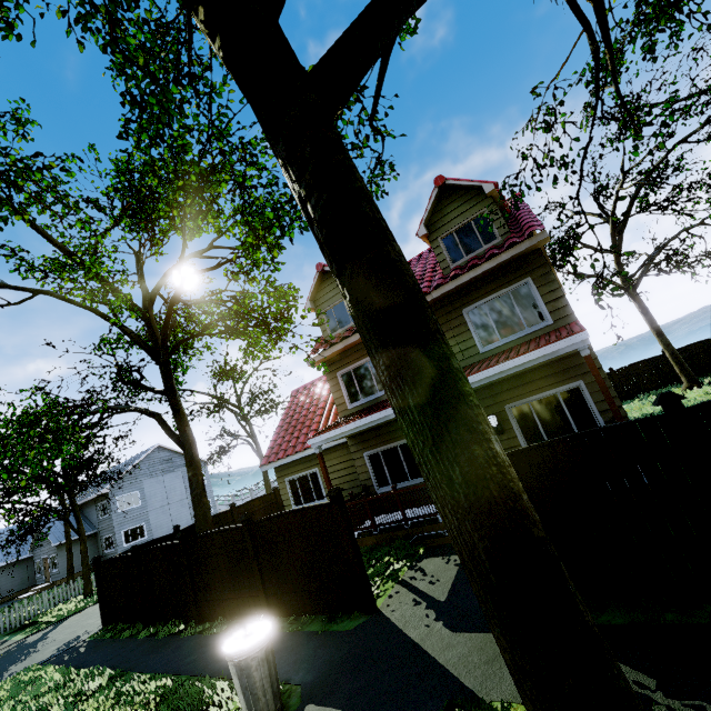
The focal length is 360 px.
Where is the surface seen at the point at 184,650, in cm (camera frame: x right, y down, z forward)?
(-376, 651, 784)

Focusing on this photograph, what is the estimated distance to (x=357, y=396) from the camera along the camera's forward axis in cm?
1264

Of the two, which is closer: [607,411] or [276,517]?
[276,517]

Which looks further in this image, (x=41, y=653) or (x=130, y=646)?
(x=41, y=653)

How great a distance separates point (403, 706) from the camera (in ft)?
13.4

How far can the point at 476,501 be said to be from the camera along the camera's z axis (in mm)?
2021

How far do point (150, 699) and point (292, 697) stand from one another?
3146 mm

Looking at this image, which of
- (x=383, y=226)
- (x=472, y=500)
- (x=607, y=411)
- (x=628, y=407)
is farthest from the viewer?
(x=628, y=407)

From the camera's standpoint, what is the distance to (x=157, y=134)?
727 centimetres

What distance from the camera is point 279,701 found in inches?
188

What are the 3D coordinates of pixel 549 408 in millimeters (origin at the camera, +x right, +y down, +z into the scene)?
(5108, 1390, 9367)

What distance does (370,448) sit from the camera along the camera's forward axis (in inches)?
482

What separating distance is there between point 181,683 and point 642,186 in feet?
80.1

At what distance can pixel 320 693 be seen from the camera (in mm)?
4789

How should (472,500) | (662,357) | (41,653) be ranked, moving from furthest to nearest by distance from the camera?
(662,357) → (41,653) → (472,500)

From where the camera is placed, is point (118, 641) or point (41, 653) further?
point (41, 653)

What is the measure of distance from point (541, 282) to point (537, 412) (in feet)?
11.4

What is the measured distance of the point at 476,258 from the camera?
10227 millimetres

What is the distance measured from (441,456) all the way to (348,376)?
10783 mm

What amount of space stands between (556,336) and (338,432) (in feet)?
20.5

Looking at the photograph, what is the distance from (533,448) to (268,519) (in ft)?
19.2

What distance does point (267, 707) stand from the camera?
4.62 meters

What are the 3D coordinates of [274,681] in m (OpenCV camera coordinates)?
(-1.09, 4.41, 4.80)
